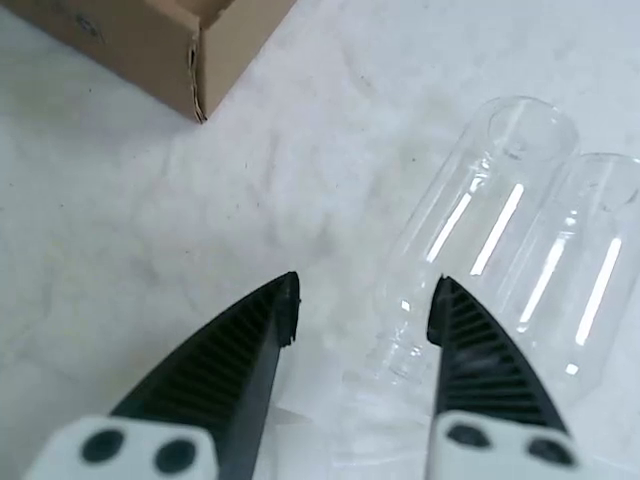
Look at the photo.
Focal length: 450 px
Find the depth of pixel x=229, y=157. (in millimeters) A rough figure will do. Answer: Around 205mm.
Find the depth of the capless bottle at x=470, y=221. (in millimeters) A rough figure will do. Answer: Around 224mm.
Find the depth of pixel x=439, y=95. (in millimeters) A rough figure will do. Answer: Around 248mm.
